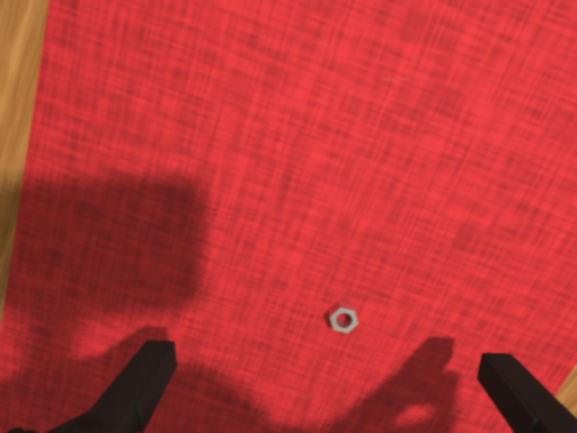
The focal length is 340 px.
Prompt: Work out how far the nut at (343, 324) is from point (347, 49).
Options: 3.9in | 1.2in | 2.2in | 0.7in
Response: 3.9in

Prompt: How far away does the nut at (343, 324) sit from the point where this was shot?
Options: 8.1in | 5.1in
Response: 5.1in

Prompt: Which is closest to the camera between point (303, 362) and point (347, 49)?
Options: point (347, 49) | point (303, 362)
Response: point (347, 49)

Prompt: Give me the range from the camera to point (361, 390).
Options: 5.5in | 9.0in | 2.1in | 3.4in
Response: 5.5in

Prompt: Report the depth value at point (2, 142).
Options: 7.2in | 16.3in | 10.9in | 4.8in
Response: 4.8in

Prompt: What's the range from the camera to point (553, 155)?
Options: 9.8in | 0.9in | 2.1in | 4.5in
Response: 4.5in

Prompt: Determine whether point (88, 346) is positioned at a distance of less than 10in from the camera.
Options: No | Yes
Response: Yes

